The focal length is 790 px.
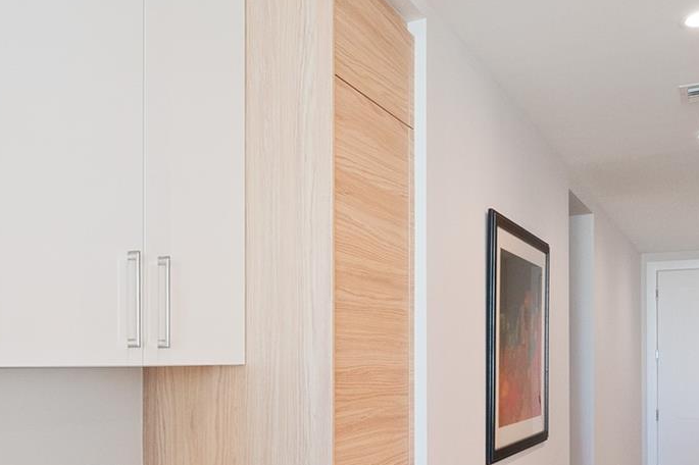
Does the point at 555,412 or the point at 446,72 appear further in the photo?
the point at 555,412

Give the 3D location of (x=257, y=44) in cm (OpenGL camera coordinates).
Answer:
(-24, 47, -210)

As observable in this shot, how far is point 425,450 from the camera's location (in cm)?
231

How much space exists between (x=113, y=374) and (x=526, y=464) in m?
2.07

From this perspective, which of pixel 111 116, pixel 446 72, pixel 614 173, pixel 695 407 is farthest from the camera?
pixel 695 407

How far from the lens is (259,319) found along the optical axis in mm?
1992

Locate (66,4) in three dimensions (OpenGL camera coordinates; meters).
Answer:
(-0.53, 0.42, -1.52)

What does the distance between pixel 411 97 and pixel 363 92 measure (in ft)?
1.21

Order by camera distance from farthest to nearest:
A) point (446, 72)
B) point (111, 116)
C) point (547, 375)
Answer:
point (547, 375) > point (446, 72) > point (111, 116)

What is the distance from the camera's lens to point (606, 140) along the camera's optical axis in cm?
402

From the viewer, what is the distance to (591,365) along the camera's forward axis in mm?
5410

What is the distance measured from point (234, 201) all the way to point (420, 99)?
2.58 feet

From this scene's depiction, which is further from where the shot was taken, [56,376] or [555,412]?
[555,412]

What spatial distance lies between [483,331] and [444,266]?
480 mm

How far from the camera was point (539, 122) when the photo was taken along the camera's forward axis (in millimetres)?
3766

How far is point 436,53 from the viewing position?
2.64 meters

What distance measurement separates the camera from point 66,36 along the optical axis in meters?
1.51

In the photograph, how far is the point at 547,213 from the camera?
13.1 ft

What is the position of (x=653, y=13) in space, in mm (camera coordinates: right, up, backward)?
(922, 648, -2627)

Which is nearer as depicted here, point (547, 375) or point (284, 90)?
point (284, 90)

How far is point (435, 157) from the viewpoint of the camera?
101 inches

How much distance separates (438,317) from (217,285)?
0.85 m

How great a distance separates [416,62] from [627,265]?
5.03m
